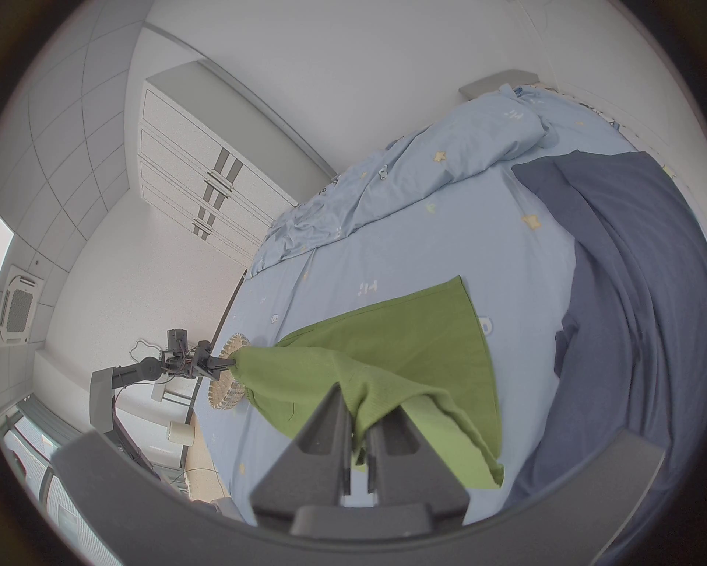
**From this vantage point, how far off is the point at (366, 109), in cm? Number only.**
100.9

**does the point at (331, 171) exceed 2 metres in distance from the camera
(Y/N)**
N

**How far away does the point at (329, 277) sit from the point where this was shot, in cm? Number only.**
53.1

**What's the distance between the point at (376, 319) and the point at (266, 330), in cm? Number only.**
46.5

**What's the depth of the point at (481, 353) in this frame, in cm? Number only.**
19.9

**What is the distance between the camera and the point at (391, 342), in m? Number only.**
0.293

